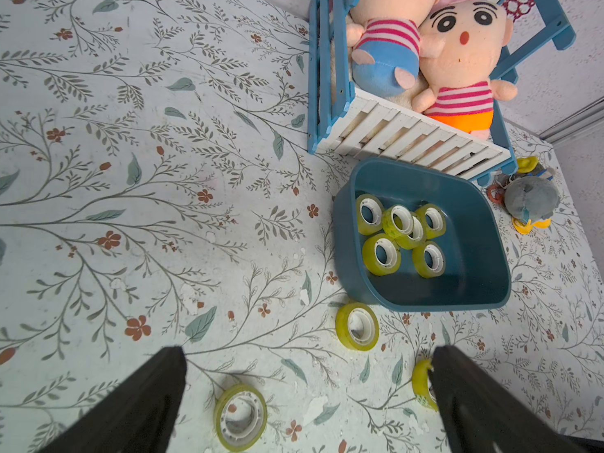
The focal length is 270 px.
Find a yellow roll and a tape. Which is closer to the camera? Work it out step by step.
Yellow roll: pixel (355, 318), depth ≈ 32.0 cm
Tape: pixel (241, 407), depth ≈ 24.4 cm
Comparison: 24.4 < 32.0
Answer: tape
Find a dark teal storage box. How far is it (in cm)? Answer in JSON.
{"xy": [472, 286], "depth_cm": 40.3}
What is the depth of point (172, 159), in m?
0.288
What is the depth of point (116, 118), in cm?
27.8
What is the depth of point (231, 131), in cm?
33.0
